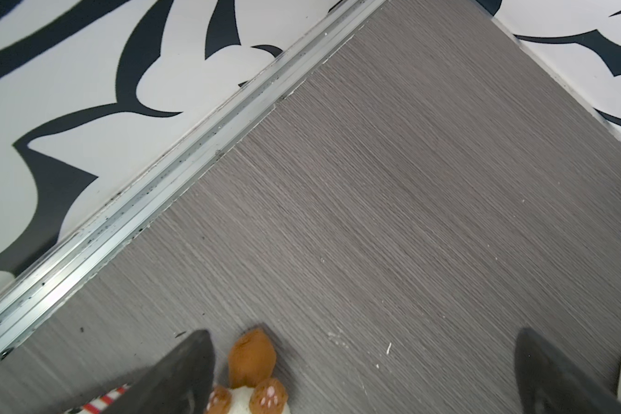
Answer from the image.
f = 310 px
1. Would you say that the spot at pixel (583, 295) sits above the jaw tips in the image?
yes
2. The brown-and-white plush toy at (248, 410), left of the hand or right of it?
left
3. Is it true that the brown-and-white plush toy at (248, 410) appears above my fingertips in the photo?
no
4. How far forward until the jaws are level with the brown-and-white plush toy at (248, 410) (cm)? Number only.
7.3
